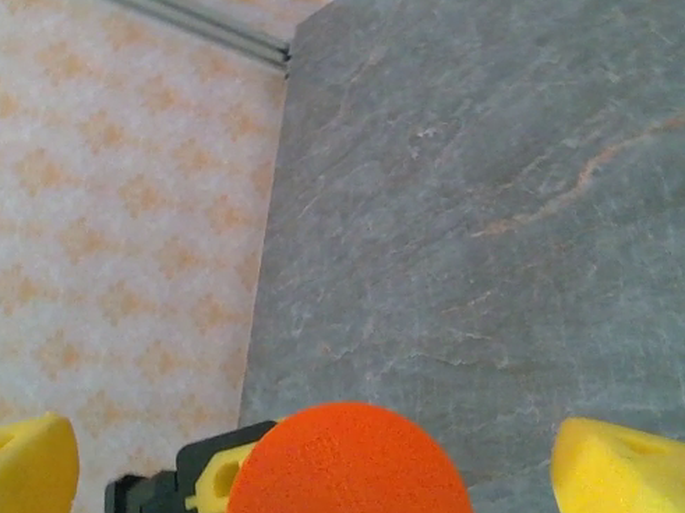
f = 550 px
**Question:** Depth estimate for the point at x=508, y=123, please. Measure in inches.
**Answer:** Around 16.9 inches.

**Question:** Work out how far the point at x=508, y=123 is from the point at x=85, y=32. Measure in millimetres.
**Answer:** Around 551 millimetres.

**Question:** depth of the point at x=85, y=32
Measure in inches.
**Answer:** Around 26.5 inches.

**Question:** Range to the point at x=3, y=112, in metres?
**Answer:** Around 0.619 metres.

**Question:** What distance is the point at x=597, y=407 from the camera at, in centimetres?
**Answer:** Around 34.1 centimetres.

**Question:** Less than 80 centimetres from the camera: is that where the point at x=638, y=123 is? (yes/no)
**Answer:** Yes.

